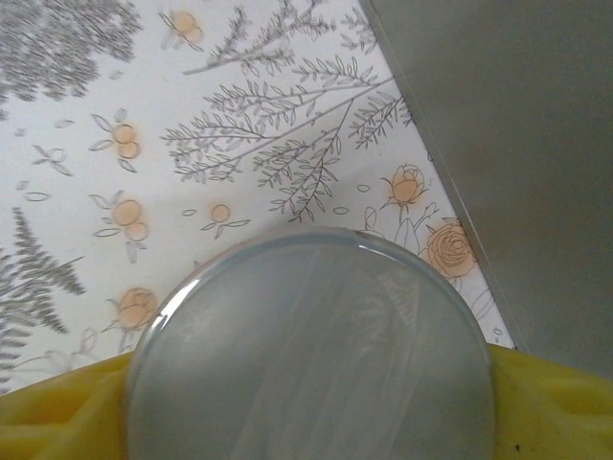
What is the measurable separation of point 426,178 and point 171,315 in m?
0.146

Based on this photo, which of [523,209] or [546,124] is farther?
[523,209]

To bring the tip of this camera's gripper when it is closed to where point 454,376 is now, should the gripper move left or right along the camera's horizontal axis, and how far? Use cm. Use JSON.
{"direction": "right", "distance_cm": 2.9}

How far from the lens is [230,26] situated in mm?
181

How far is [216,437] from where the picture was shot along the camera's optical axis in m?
0.075

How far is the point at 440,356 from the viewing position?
0.080 m

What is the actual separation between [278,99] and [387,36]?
2.31 inches

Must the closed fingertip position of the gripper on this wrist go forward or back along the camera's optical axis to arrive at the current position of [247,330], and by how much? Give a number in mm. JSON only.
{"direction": "back", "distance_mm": 18}

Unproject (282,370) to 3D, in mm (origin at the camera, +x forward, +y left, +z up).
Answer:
(76, 6, -29)

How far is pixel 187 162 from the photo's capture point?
0.578ft

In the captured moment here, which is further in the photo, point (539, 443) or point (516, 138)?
point (516, 138)

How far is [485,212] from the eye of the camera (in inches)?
6.20

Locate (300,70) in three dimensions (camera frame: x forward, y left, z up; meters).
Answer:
(0.182, 0.005, 0.078)

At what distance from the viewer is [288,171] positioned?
0.589ft

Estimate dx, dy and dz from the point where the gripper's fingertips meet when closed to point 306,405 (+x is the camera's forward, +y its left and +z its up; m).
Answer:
(-0.017, 0.003, -0.002)

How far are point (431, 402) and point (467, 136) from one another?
106 millimetres

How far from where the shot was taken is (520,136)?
12.0 centimetres

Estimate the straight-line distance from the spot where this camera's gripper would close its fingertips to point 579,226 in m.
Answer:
0.089

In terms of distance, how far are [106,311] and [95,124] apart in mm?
88

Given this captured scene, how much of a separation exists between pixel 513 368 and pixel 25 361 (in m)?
0.195

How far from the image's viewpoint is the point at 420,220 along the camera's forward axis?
18.3cm

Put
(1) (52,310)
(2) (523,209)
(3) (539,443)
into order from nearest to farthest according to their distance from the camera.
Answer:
(3) (539,443), (2) (523,209), (1) (52,310)

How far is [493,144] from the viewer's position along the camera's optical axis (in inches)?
5.28

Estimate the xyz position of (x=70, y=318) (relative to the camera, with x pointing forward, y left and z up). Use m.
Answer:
(0.169, 0.109, -0.040)

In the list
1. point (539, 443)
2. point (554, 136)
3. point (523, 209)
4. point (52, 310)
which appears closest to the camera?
point (539, 443)

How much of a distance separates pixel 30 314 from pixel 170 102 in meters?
0.117

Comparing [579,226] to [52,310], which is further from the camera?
[52,310]
